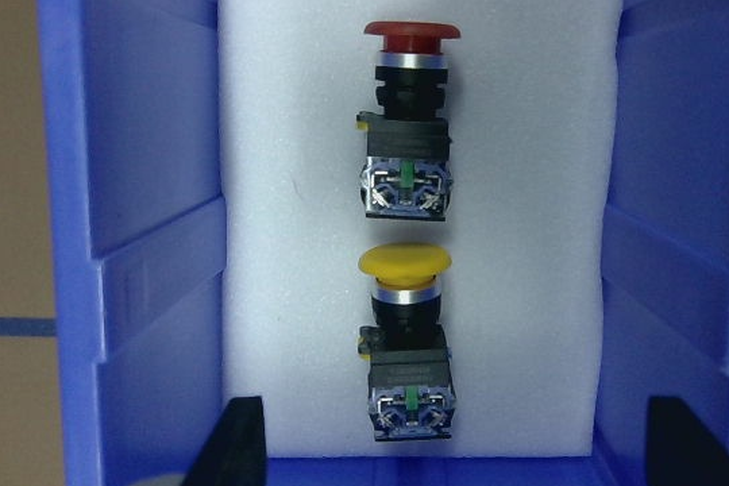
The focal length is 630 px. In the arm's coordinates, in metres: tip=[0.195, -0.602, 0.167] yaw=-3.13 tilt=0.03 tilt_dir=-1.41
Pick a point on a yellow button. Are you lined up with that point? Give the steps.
Yellow button: at (407, 266)
Going straight down, the gripper lands at: (445, 303)
Gap right in the picture ≈ -0.015 m
Gap up in the picture ≈ 0.017 m
Picture right, in the arm's axes = (cos(yaw), sin(yaw)) = (cos(-3.13), sin(-3.13)) = (-1.000, -0.012)
Picture up, in the arm's axes = (-sin(yaw), cos(yaw)) = (0.012, -1.000)
Move = gap right * picture right + gap up * picture up = -0.015 * (-1.000, -0.012) + 0.017 * (0.012, -1.000) = (0.015, -0.017) m
Goal = tip + move = (0.195, -0.602) + (0.015, -0.017) = (0.210, -0.619) m
Distance to move = sqrt(0.015^2 + (-0.017)^2) = 0.023 m
Lined up (within 0.02 m)? 0.023 >= 0.02, so no
